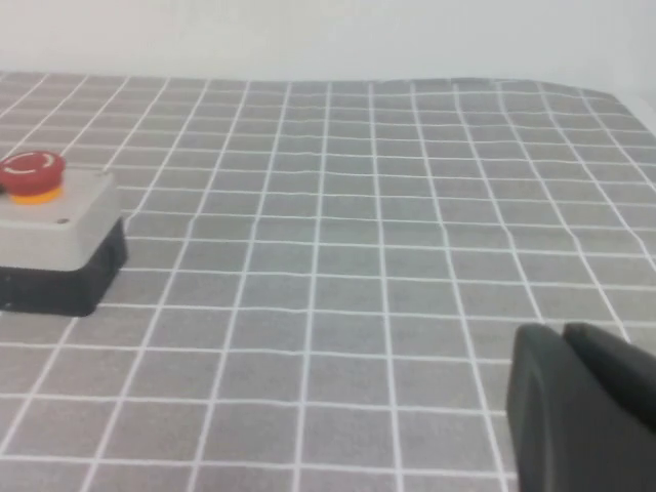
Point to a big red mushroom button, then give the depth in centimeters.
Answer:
(x=32, y=173), 37 centimeters
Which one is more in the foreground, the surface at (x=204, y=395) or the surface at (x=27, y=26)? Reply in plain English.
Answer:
Depth-wise, of the surface at (x=204, y=395) and the surface at (x=27, y=26), the nearer is the surface at (x=204, y=395).
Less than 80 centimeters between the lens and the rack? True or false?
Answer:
This photo doesn't show any rack.
